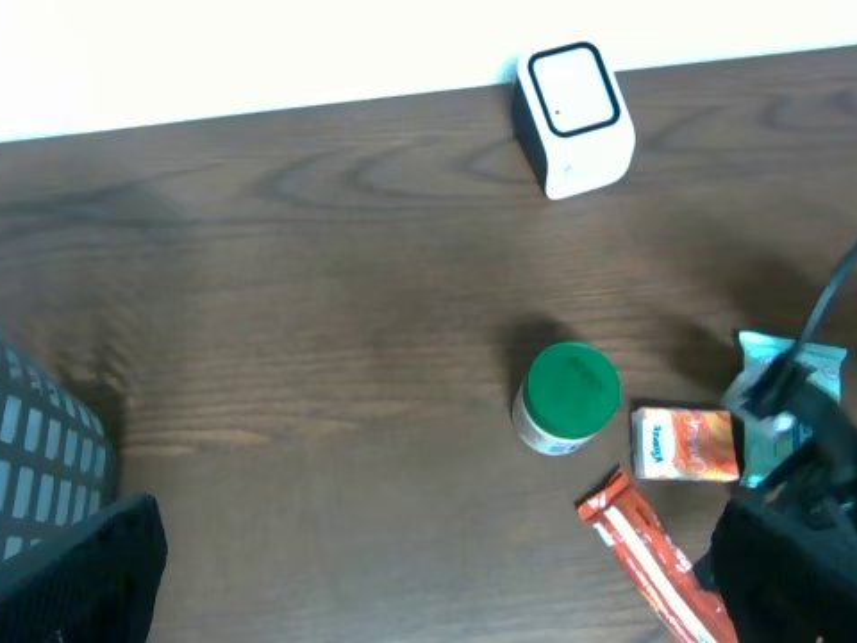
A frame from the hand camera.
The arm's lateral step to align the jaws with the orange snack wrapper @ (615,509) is fourteen centimetres to the right.
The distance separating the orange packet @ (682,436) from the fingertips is forty centimetres.
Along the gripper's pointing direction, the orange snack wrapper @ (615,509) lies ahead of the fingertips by twenty-seven centimetres.
